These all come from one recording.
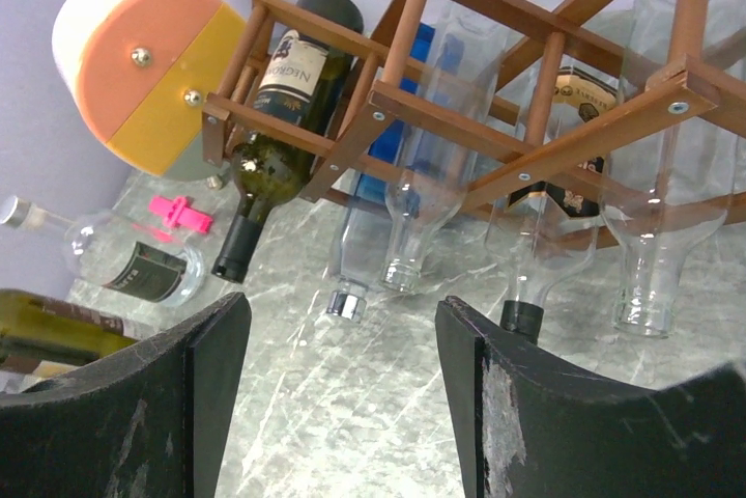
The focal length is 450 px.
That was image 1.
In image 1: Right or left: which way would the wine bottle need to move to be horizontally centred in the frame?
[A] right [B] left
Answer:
A
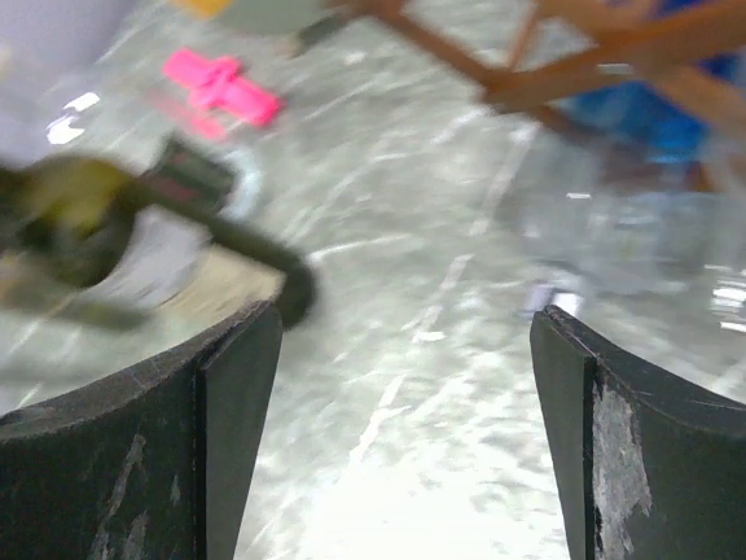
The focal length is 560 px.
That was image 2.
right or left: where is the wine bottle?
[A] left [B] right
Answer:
A
